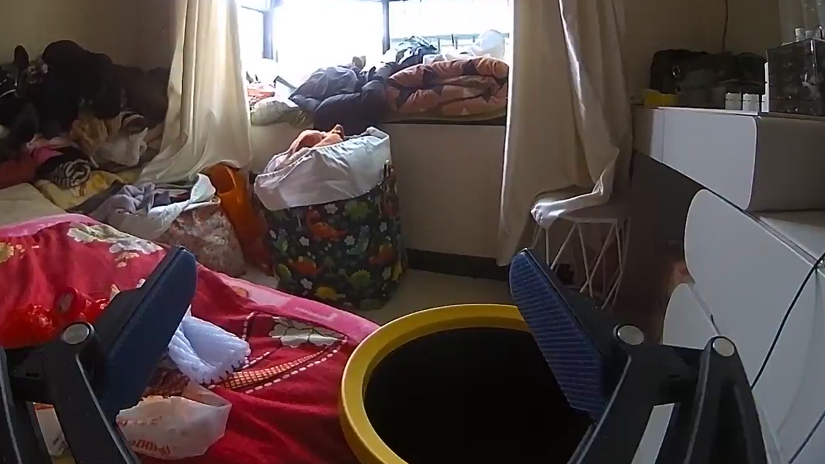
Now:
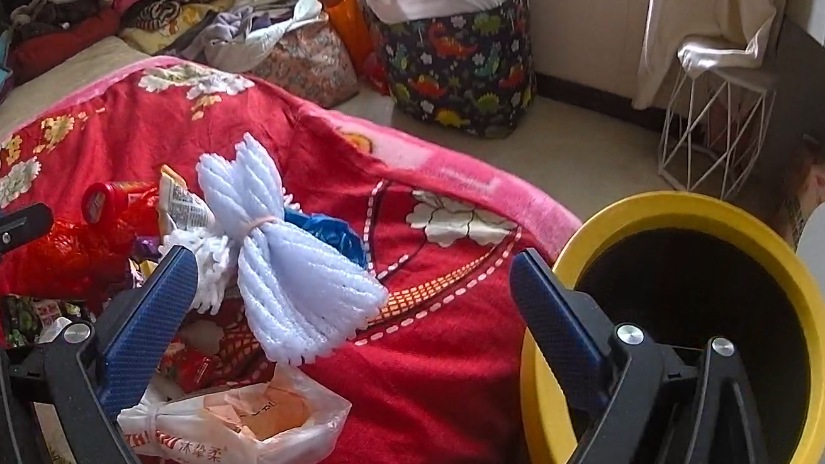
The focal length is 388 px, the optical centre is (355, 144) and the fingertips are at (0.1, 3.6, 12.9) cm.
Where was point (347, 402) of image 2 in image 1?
[228, 402]
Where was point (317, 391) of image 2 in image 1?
[211, 394]
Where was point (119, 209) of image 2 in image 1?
[81, 307]
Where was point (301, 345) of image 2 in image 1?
[202, 368]
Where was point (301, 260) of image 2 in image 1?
[201, 332]
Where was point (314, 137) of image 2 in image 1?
[208, 284]
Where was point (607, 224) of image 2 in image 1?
[396, 329]
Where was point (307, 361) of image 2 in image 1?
[206, 381]
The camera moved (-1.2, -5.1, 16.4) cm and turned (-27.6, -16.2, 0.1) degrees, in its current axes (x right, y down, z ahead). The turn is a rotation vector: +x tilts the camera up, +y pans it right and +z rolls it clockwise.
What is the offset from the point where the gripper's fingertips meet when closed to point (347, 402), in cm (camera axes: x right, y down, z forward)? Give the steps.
In image 1: (228, 402)
Lens distortion: too large to triangulate
Estimated depth ≈ 13.7 cm
Right of the camera ≈ -0.3 cm
Down from the camera ≈ 10.9 cm
Offset = (right, down, depth) - fingertips = (-0.3, 10.9, 13.7) - (0.1, 3.6, 12.9) = (-0.4, 7.3, 0.8) cm
Between the fingers? no
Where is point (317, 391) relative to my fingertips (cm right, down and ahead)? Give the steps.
In image 1: (211, 394)
Lens distortion: too large to triangulate
Estimated depth ≈ 13.9 cm
Right of the camera ≈ -1.6 cm
Down from the camera ≈ 10.4 cm
Offset = (right, down, depth) - fingertips = (-1.6, 10.4, 13.9) - (0.1, 3.6, 12.9) = (-1.7, 6.8, 1.0) cm
Between the fingers? no
